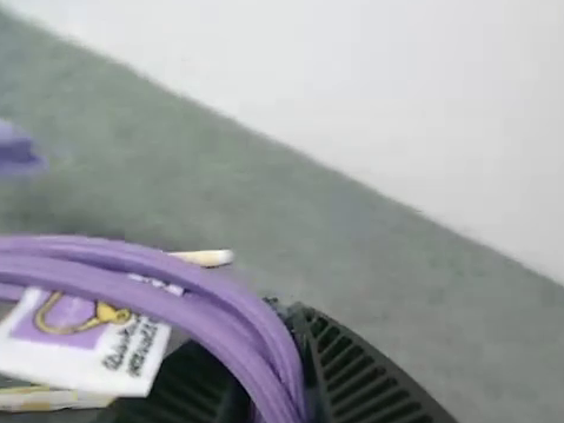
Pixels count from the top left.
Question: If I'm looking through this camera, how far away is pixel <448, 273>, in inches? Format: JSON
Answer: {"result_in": 18.3}

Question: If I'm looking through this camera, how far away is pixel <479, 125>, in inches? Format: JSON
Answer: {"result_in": 17.3}

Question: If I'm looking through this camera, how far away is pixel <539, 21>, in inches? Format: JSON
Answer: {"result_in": 14.8}

